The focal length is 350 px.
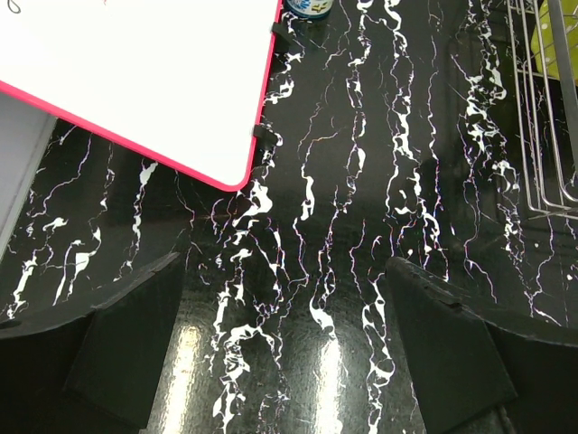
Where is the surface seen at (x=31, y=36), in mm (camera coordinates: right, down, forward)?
(-179, -127, 241)

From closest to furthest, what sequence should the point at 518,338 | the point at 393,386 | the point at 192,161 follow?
the point at 518,338
the point at 192,161
the point at 393,386

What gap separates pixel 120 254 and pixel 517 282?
1.395 ft

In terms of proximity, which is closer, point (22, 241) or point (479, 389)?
point (479, 389)

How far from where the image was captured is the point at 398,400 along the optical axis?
1.107 feet

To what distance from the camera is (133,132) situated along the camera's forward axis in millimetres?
283

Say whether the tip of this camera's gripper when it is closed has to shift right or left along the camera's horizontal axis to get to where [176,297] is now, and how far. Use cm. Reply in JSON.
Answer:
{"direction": "left", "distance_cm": 4.4}

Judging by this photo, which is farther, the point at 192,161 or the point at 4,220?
the point at 4,220

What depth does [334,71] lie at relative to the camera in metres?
0.449

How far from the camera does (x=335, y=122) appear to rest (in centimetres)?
42.6

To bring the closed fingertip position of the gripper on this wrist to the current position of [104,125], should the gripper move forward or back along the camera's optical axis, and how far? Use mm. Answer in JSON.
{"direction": "forward", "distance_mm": 118}

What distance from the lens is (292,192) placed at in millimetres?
392

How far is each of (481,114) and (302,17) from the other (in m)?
0.269

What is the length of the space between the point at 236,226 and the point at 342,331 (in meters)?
0.153

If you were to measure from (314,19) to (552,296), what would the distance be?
0.448 m

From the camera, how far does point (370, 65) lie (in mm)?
459

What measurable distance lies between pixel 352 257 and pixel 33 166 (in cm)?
35.2

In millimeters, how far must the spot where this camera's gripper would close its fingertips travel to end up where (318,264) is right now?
224

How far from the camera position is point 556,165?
430 mm

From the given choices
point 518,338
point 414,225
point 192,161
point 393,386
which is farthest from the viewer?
point 414,225

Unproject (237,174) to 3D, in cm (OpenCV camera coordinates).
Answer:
(-5.3, -4.5, 35.4)

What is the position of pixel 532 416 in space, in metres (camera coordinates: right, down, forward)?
(0.045, 0.037, 0.065)

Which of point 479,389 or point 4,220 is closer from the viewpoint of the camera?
point 479,389

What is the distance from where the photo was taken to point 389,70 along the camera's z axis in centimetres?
46.0

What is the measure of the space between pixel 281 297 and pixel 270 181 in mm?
128

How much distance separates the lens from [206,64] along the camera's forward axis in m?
0.346

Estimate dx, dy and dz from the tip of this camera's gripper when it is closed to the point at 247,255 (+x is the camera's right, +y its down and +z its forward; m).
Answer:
(-0.042, 0.017, 0.215)
